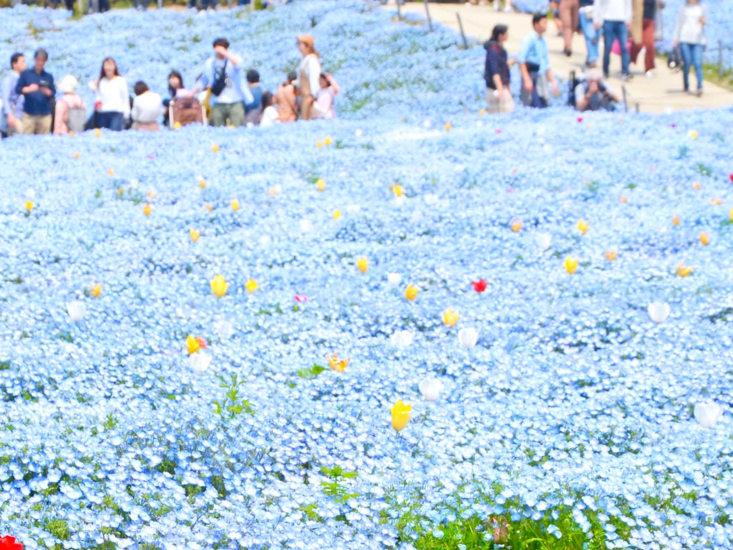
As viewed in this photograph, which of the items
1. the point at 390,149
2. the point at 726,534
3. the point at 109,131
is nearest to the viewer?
the point at 726,534

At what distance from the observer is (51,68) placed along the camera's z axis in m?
31.2

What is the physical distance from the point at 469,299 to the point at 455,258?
155 centimetres

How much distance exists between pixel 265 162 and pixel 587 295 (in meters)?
7.32

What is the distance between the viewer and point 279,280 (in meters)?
10.9

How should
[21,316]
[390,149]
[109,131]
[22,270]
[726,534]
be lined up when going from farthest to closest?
[109,131] > [390,149] > [22,270] > [21,316] > [726,534]

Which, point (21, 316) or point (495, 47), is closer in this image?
point (21, 316)

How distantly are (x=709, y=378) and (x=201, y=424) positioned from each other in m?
3.11

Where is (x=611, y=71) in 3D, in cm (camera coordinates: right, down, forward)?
(492, -410, 2717)

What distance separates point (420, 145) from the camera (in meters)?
17.6

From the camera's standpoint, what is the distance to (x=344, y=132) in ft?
64.3

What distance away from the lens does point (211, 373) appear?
8002 millimetres

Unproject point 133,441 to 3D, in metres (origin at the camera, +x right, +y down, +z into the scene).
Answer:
(-1.24, 0.89, 6.98)

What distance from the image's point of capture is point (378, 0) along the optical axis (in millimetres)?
34529

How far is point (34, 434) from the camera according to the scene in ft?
22.8

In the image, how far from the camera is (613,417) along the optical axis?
7471mm

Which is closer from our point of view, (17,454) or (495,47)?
(17,454)

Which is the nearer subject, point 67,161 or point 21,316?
point 21,316

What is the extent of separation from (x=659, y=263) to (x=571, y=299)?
1399 millimetres

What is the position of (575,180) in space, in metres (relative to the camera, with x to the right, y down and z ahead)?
(2.32, -1.04, 14.90)

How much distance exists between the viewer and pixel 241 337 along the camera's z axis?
9.05 metres

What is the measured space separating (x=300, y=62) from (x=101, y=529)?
19188 mm

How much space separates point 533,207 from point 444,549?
7926mm
